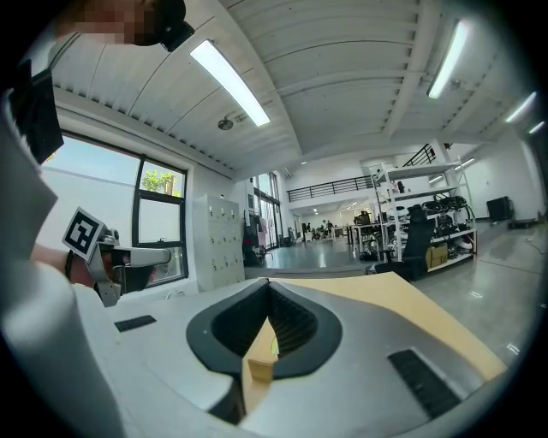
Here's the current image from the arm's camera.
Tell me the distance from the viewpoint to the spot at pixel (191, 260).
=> about 200.6 cm
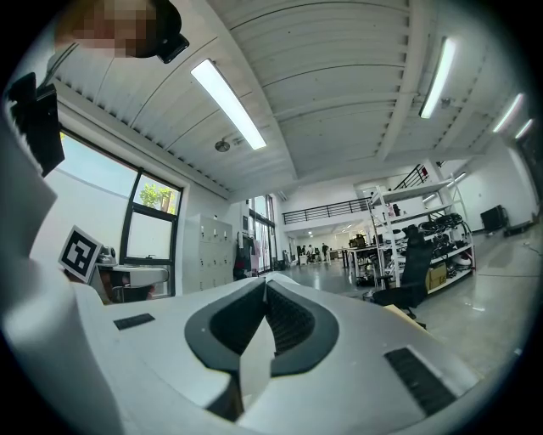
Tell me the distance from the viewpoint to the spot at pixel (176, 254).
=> about 190.0 cm
